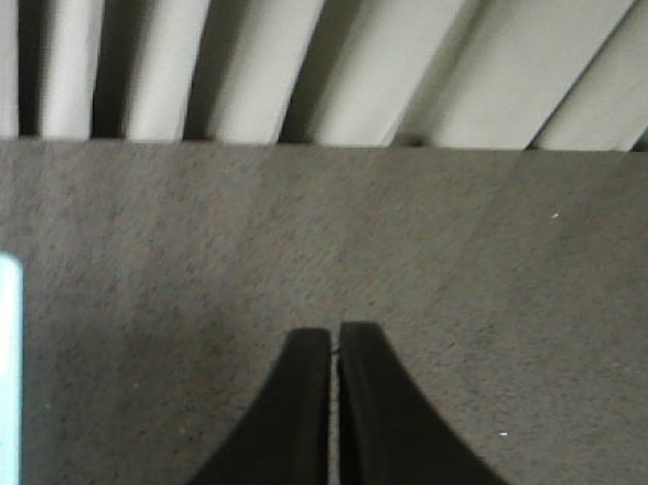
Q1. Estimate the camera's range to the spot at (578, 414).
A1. around 24.7 inches

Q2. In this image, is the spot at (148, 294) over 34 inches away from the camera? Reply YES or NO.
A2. NO

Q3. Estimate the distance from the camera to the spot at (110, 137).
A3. around 26.8 inches

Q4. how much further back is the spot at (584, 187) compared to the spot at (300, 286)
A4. around 7.9 inches

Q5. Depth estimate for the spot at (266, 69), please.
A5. around 24.9 inches

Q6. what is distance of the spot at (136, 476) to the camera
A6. around 19.4 inches

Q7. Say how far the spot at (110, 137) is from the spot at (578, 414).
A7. around 18.6 inches

